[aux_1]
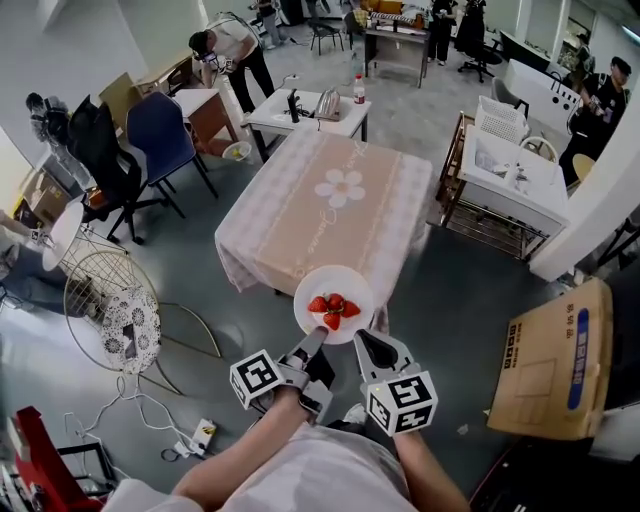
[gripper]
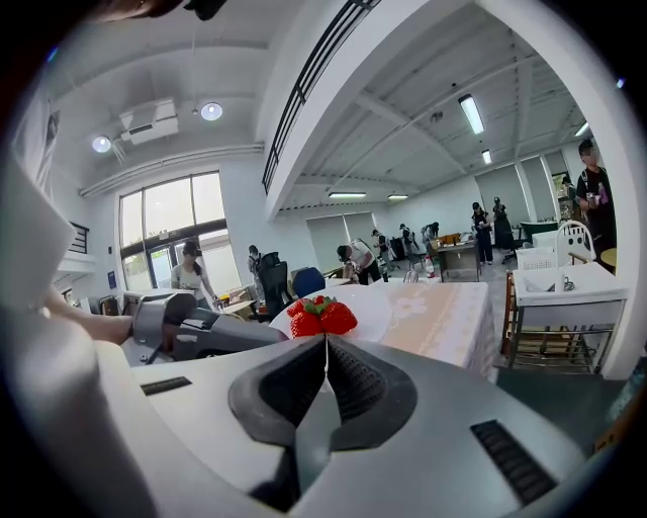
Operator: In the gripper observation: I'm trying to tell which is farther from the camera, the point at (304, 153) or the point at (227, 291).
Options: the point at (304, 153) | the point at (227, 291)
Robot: the point at (227, 291)
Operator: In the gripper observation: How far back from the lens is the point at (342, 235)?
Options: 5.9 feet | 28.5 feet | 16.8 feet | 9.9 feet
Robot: 16.8 feet
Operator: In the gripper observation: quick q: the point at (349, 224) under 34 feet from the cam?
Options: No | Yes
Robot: Yes
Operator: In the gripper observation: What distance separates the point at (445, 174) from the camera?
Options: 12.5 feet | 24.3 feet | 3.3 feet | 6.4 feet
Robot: 12.5 feet
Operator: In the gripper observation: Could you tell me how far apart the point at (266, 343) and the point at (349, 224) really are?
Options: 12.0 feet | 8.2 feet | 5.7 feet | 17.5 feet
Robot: 17.5 feet
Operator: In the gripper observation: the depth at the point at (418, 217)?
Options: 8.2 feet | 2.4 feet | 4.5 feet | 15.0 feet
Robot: 15.0 feet
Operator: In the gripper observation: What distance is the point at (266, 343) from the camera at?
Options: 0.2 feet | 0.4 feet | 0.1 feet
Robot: 0.4 feet
